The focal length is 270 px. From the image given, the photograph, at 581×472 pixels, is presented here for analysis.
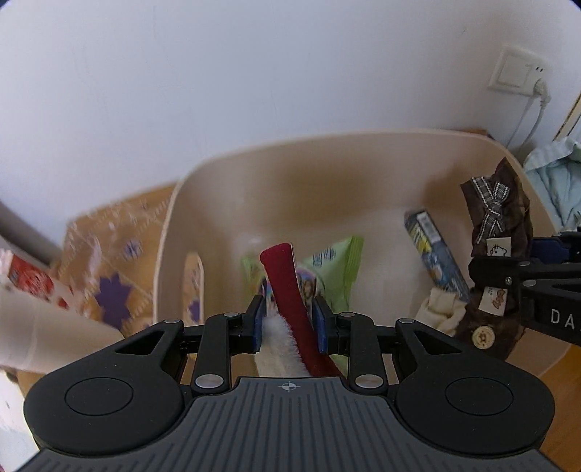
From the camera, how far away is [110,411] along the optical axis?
4.1 centimetres

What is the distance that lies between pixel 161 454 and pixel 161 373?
0.088 feet

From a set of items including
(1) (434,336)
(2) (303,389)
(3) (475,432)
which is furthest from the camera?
(1) (434,336)

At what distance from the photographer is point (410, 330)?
0.088 meters

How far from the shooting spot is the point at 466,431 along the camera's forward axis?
37mm

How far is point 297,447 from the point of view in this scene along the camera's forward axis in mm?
39

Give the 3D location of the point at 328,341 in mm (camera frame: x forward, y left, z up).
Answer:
(104, -14, -39)

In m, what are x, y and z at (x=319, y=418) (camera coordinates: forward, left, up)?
(0.047, -0.005, -0.036)

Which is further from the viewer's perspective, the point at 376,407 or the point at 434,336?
the point at 434,336

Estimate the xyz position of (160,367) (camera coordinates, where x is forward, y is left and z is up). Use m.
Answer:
(0.061, 0.036, -0.033)

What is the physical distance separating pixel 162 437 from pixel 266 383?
0.096ft

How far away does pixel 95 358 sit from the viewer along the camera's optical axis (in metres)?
0.058

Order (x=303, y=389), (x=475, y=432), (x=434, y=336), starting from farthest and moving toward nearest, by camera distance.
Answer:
(x=434, y=336)
(x=303, y=389)
(x=475, y=432)

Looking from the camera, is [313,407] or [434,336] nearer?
[313,407]

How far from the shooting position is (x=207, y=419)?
45mm

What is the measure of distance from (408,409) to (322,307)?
0.265 feet

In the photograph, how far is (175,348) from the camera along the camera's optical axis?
0.079 m

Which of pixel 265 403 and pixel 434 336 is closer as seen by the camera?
pixel 265 403

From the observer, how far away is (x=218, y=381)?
0.200ft

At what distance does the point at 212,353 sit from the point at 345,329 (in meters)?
0.055

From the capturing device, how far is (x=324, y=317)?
117 millimetres

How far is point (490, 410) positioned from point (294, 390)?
0.048 meters
